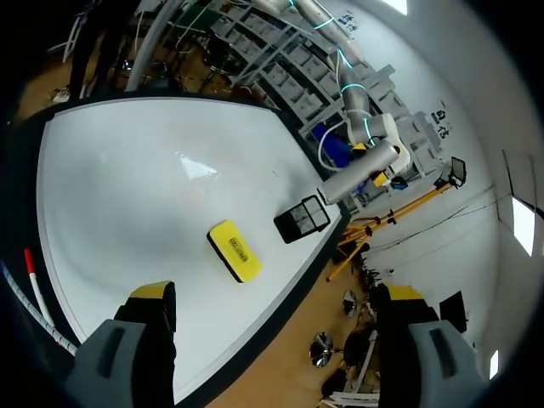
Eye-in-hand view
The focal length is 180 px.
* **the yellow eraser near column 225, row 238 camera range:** 29.5 cm
